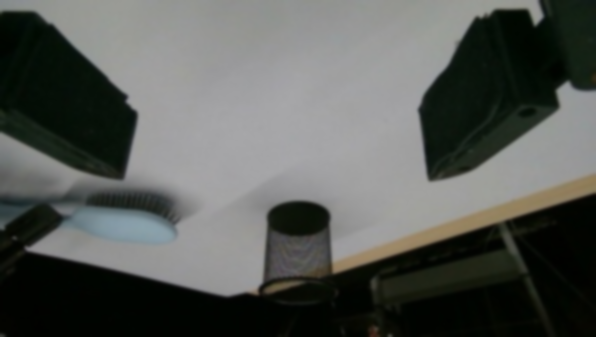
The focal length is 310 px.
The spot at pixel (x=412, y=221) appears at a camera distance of 420 mm.
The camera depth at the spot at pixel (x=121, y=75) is 233 mm.
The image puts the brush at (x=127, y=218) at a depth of 341 mm.
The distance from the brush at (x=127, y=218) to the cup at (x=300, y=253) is 198 mm.
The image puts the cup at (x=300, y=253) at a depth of 335 mm.
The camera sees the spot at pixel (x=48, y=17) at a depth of 199 mm.
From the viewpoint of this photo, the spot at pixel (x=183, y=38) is 211 mm away.
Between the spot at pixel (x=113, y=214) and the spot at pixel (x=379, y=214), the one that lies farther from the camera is the spot at pixel (x=379, y=214).
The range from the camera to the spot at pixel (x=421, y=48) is 218 mm.
